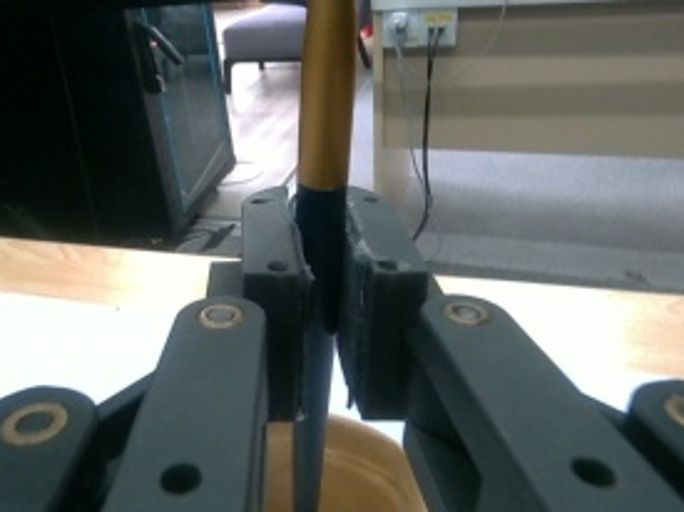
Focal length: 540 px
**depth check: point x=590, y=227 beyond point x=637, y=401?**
Yep.

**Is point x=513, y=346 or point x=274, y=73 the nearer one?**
Point x=513, y=346.

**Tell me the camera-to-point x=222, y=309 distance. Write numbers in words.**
Eight centimetres.

